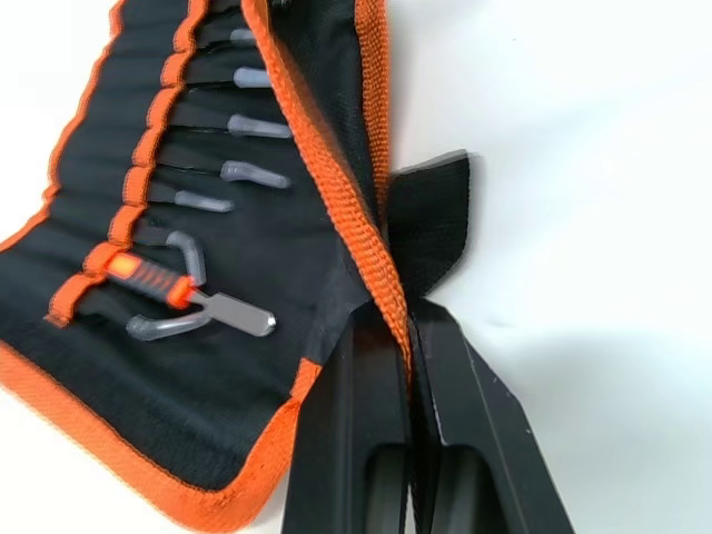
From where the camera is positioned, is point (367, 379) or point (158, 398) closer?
point (367, 379)

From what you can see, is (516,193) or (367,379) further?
(516,193)

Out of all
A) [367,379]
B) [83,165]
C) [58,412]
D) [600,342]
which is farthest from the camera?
[83,165]

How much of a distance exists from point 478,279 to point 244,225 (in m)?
0.069

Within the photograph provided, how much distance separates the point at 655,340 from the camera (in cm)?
8.8

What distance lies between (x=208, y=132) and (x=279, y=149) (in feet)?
0.108

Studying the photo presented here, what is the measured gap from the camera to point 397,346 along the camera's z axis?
0.070m

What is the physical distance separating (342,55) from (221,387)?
0.094 metres

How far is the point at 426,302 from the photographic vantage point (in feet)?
0.274

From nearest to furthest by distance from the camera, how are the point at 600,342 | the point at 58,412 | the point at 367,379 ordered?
the point at 367,379
the point at 600,342
the point at 58,412

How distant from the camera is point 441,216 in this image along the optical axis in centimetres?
10.2

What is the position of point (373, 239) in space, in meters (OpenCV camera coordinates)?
(0.003, -0.005, 0.087)

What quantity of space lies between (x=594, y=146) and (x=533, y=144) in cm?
1.4

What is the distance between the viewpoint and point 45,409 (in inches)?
4.89

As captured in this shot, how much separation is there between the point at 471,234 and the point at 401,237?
0.017m

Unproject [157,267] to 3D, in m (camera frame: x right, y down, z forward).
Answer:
(-0.061, 0.000, 0.133)

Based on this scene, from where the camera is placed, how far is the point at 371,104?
115mm

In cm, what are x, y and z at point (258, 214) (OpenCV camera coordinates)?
(-2.9, -1.5, 12.8)

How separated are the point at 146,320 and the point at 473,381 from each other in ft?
0.327

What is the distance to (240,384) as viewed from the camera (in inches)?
4.31

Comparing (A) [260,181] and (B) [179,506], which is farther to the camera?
(A) [260,181]

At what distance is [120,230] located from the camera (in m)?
0.148

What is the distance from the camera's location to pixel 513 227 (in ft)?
0.341
